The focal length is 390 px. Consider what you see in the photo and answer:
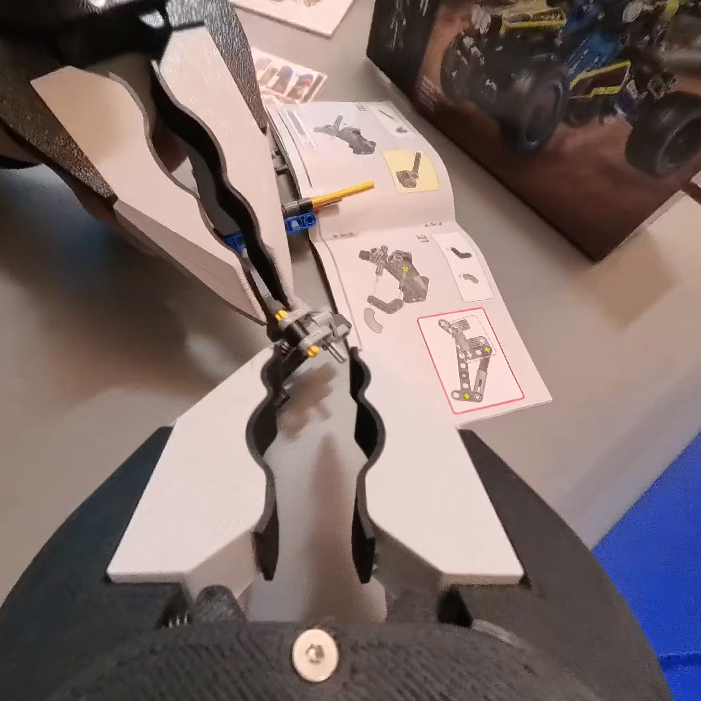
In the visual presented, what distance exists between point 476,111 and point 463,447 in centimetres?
28.7

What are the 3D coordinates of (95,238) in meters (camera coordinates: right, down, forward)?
(-0.146, -0.062, 0.214)

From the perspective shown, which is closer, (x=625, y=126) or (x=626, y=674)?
(x=626, y=674)

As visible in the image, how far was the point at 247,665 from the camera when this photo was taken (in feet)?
0.144

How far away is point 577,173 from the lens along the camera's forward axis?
267mm

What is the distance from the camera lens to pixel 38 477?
14.9 centimetres

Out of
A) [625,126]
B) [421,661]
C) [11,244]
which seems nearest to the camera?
[421,661]

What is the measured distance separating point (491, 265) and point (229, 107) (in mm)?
184

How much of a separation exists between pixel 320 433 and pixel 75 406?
0.378 feet

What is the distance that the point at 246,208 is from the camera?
0.147m

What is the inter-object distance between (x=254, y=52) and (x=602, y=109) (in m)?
0.260

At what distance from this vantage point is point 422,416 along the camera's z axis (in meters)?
0.099

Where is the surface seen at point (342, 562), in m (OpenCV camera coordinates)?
(-0.004, 0.092, 0.159)

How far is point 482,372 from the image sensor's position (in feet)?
0.732

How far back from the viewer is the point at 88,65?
5.50 inches

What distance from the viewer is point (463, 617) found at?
57mm

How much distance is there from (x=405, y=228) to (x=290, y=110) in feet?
0.422

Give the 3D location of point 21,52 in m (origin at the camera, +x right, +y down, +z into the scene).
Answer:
(-0.102, -0.091, 0.119)

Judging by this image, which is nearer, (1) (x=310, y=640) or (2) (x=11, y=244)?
(1) (x=310, y=640)

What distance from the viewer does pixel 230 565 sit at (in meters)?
0.062

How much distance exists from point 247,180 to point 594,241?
23.6 cm

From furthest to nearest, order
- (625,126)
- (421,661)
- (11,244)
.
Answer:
1. (625,126)
2. (11,244)
3. (421,661)
